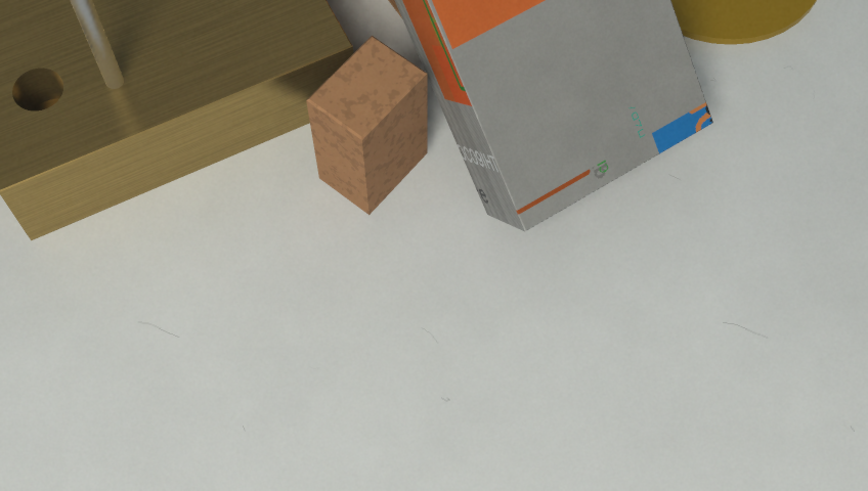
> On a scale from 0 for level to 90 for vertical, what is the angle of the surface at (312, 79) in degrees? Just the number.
90
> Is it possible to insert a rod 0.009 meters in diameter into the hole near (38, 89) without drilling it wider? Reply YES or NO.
YES
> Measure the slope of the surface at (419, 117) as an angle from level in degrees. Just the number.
90
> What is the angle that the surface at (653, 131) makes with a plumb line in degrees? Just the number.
47
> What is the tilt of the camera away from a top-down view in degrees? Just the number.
26
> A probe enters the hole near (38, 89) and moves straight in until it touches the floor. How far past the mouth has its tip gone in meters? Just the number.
0.022
